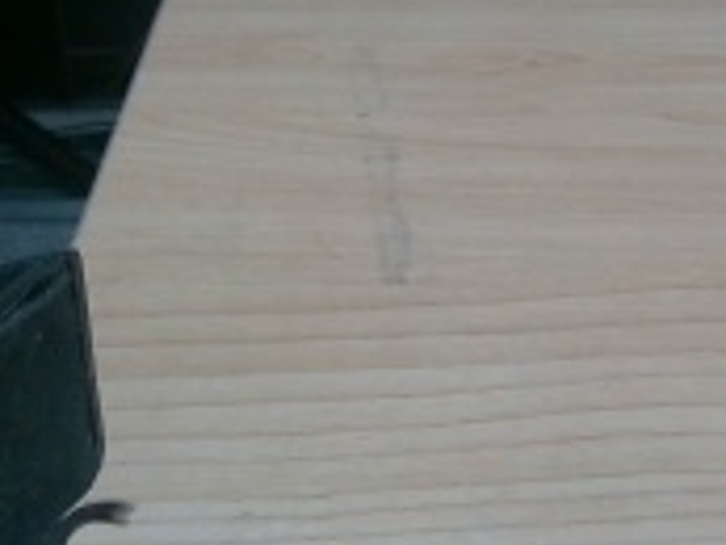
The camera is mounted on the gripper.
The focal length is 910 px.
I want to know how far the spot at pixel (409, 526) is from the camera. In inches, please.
About 6.3 inches.
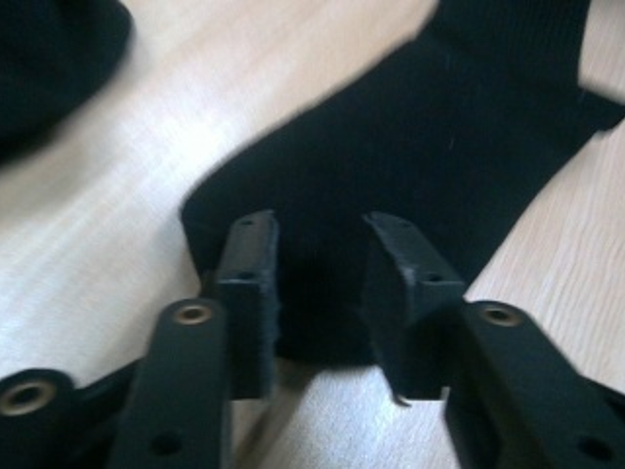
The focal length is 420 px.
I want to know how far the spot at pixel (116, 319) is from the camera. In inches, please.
About 4.2 inches.
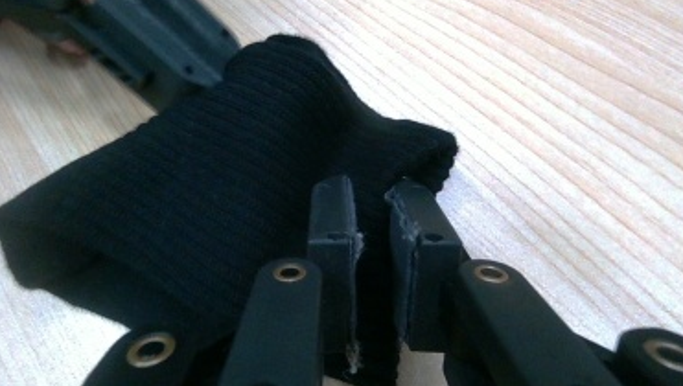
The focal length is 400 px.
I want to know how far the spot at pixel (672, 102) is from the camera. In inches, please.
About 5.4 inches.
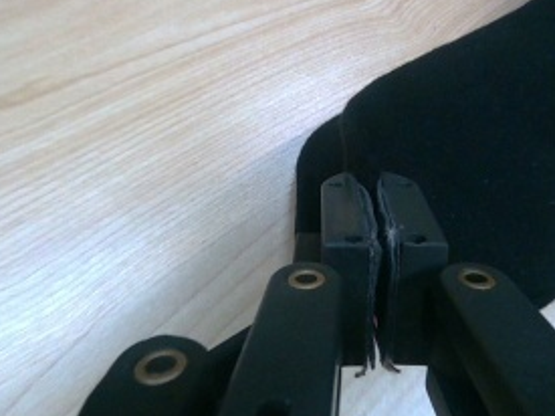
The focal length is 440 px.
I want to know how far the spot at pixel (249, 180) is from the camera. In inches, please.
About 6.6 inches.
